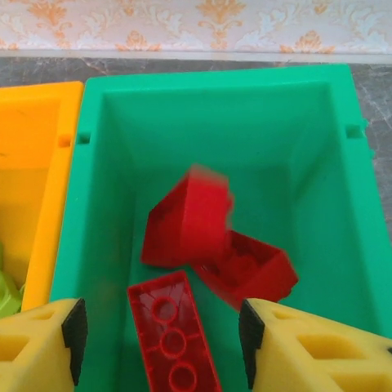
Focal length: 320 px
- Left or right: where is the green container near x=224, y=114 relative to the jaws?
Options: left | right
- right
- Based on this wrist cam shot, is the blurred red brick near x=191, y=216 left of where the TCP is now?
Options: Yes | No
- No
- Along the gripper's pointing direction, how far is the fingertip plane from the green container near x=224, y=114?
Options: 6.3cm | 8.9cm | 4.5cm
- 8.9cm
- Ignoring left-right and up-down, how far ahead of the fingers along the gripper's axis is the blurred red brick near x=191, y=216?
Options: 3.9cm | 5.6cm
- 5.6cm
